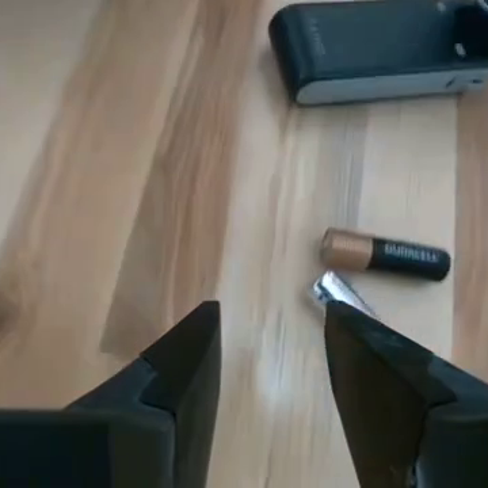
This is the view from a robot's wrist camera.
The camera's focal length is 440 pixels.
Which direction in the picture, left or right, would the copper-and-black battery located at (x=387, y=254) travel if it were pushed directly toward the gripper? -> Left.
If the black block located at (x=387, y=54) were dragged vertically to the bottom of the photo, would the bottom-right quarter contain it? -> Yes.
